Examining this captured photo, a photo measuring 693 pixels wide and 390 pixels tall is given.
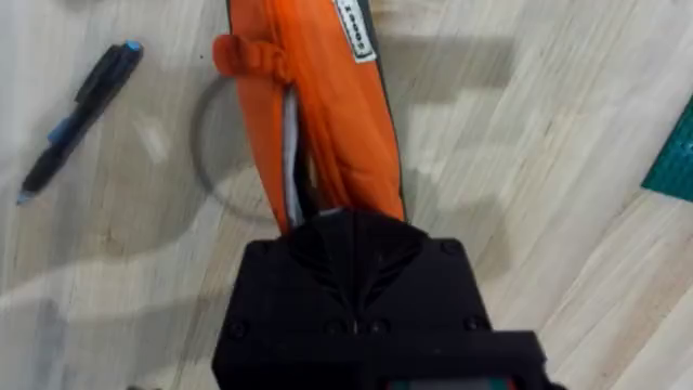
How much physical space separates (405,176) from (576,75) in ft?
0.42

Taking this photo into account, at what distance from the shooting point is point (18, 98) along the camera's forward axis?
260 millimetres

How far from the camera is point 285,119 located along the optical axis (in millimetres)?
184

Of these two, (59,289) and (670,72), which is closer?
(670,72)

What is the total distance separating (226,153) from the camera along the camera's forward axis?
0.28 metres

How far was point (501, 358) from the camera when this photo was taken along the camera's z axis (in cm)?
9.8

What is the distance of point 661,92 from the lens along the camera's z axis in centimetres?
26.4

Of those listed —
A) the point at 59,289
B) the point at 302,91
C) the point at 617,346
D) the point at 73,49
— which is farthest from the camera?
the point at 617,346

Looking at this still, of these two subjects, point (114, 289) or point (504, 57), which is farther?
point (114, 289)

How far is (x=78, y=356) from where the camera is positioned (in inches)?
13.11

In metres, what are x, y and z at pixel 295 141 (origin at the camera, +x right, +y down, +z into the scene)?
(-0.026, -0.022, 0.186)

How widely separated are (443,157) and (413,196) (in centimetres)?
3.5

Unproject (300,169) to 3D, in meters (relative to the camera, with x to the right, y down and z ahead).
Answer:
(-0.024, -0.009, 0.189)

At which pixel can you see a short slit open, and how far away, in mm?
(290,153), 185 mm

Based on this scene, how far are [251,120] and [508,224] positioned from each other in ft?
0.67

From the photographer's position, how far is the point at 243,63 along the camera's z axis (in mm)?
182

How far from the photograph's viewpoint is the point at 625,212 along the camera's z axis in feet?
0.96

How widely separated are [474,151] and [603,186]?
0.10 meters
